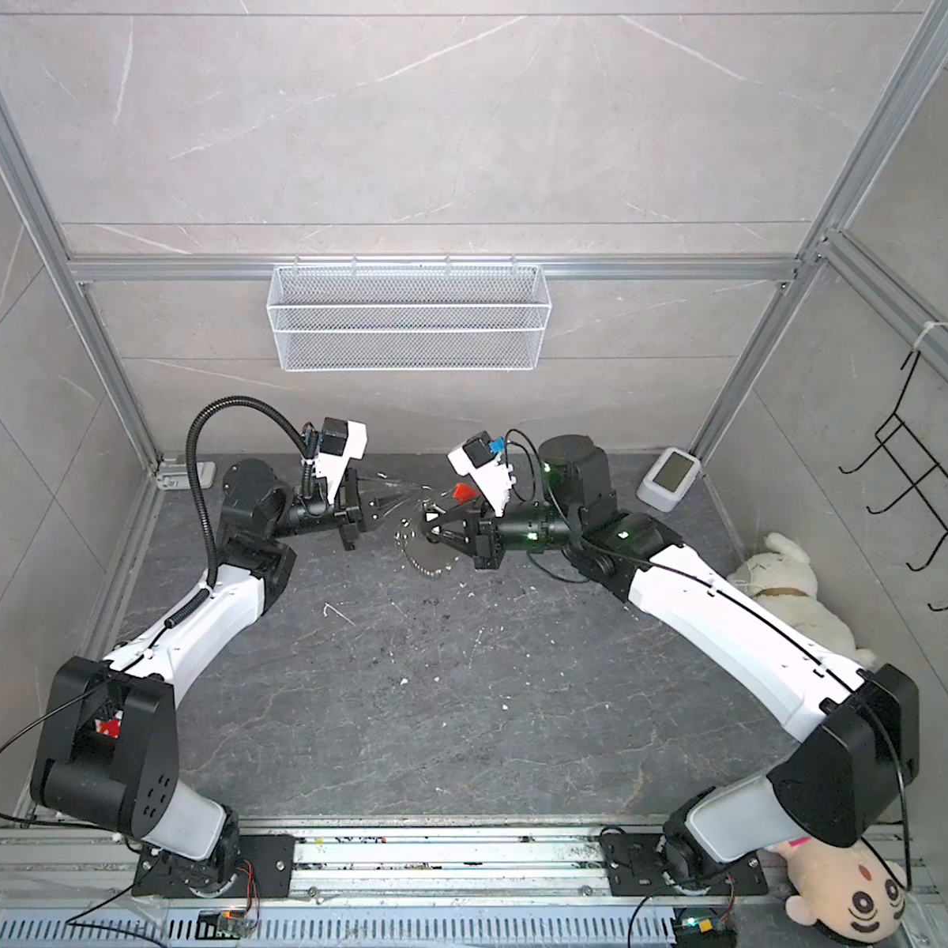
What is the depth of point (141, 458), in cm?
124.3
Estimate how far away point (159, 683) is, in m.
0.454
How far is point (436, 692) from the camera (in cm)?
90.5
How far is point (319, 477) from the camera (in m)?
0.654
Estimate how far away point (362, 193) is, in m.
0.863
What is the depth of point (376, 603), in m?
1.003
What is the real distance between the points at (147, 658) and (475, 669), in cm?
57.8
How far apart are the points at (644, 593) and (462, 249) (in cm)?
64.3
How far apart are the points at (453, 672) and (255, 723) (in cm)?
31.5
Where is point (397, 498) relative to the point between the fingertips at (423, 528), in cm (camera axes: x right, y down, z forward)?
-3.3, -3.7, -2.5
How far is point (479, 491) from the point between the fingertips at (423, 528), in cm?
10.4
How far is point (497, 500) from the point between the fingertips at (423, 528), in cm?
11.1
